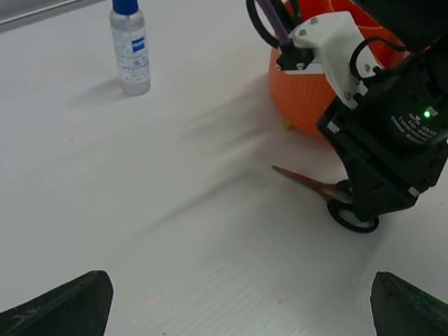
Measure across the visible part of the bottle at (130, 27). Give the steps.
True size ~ 3.0 cm
Opposite edges: (111, 30), (144, 26)
Size in the image = sqrt((144 - 111)**2 + (30 - 26)**2) = 33 px
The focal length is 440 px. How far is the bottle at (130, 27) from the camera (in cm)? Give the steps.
Depth = focal length * true size / size in the image = 440 * 3.0 / 33 = 40.0 cm
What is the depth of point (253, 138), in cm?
44.8
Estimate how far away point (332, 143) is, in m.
0.34
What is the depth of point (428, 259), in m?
0.40
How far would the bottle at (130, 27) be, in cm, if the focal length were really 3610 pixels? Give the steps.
Depth = focal length * true size / size in the image = 3610 * 3.0 / 33 = 328.2 cm
